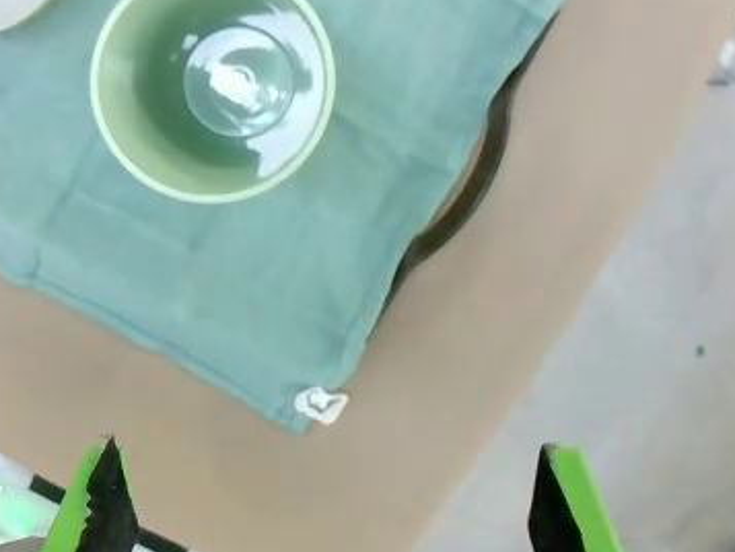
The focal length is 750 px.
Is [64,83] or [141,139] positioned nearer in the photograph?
[141,139]

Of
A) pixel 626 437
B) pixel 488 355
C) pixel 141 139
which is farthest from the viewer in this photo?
pixel 626 437

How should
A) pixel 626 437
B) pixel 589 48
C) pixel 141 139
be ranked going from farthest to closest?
pixel 626 437 → pixel 589 48 → pixel 141 139

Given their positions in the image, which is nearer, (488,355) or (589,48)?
(589,48)

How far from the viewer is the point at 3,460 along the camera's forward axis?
1.991ft

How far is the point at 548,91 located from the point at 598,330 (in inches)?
42.04

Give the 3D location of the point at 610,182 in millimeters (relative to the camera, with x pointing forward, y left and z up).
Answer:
(449, -153, 58)

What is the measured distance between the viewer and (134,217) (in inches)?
16.04

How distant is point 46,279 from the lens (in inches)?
16.54

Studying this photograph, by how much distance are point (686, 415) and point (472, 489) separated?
490 millimetres

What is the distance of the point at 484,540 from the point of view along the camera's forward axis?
152.5 cm

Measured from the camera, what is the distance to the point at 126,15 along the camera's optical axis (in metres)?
0.248

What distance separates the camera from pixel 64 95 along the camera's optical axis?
395 mm

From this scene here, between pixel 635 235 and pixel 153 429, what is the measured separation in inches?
44.83

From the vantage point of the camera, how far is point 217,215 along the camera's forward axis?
415 mm

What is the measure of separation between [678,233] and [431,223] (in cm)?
112.0

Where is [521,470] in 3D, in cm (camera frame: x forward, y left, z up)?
(148.7, -32.1, -40.0)

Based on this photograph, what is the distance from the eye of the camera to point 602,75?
0.433 meters

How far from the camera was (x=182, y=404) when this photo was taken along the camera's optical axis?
457 mm

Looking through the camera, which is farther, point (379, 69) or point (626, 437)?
point (626, 437)

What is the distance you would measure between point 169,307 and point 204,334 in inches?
1.01

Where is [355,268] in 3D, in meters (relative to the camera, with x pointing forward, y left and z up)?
(0.429, 0.007, 0.004)

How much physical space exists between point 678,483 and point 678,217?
603mm
